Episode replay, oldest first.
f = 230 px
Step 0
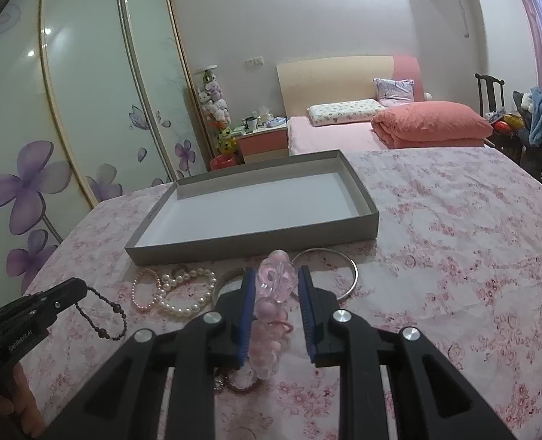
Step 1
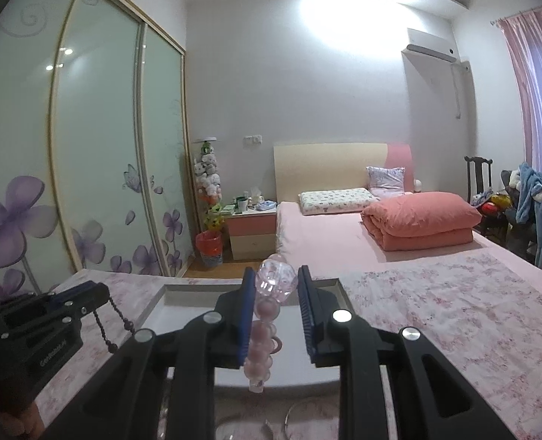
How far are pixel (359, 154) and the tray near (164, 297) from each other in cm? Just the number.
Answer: 219.6
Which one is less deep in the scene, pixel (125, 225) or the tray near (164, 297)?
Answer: tray near (164, 297)
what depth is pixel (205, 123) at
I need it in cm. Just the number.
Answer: 216.2
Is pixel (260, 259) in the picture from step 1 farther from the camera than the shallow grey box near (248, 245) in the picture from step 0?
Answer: yes
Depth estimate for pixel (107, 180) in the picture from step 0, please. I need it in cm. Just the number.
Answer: 101.0
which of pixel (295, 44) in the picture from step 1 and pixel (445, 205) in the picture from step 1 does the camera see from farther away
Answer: pixel (295, 44) in the picture from step 1
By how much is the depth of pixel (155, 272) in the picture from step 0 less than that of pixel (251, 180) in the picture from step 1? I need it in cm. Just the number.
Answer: 203.6
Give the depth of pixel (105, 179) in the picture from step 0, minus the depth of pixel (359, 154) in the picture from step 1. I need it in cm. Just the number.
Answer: -112.2
